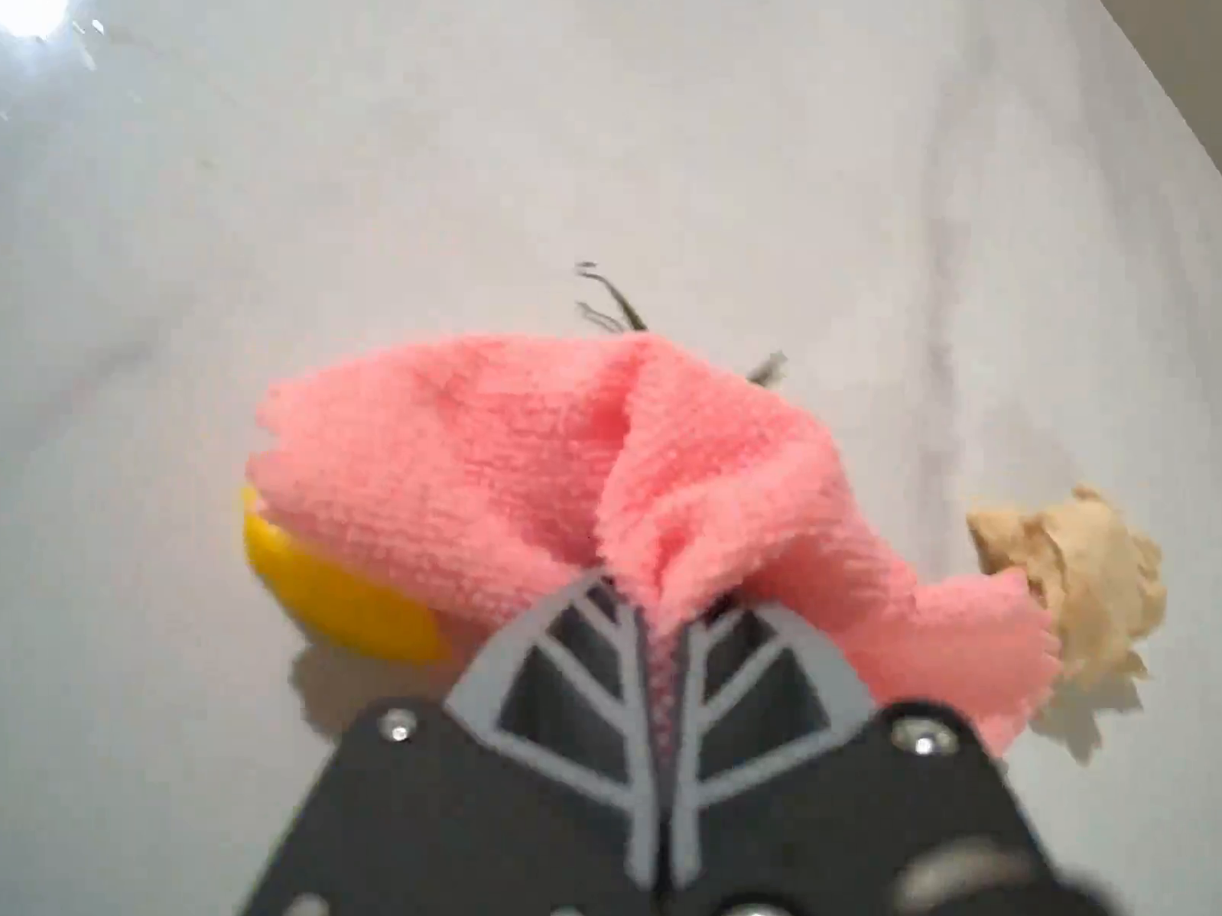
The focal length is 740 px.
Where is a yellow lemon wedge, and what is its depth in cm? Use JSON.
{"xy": [330, 589], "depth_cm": 10.1}
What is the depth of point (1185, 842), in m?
0.20
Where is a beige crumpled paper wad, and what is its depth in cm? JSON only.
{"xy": [1070, 589], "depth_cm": 16.7}
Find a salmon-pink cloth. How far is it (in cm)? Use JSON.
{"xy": [552, 479], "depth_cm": 11.4}
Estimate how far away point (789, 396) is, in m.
0.18
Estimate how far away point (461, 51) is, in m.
0.17
